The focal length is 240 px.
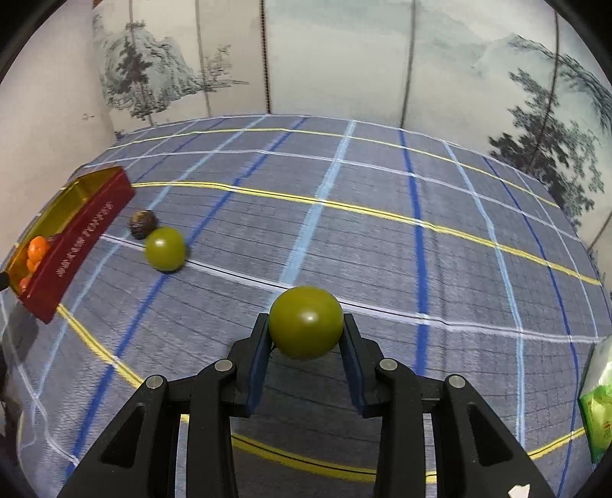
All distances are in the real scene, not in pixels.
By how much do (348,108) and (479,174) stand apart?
1.860 feet

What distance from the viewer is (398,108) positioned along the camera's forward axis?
642 millimetres

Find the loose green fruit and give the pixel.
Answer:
(165, 249)

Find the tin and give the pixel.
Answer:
(82, 237)

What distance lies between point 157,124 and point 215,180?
4.571 feet

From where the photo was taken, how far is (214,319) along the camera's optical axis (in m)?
0.156

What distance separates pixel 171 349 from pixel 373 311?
14.6cm

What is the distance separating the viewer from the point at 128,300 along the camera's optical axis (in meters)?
0.162

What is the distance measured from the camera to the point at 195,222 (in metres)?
0.225

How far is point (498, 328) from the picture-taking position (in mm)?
138

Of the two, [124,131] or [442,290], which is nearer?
[442,290]

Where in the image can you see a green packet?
[597, 406]

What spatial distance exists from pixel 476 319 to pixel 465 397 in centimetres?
12.6

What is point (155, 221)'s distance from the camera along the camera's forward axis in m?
0.220

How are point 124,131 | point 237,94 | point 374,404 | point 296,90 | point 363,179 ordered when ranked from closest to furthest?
point 374,404, point 363,179, point 296,90, point 237,94, point 124,131

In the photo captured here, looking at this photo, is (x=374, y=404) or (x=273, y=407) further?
(x=273, y=407)

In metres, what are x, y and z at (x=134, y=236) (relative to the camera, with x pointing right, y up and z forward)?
(-0.183, 0.026, 0.207)

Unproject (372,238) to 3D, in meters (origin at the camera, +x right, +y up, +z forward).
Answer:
(0.062, 0.019, 0.205)

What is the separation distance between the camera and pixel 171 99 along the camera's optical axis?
0.966 m

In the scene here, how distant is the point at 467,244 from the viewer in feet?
0.656
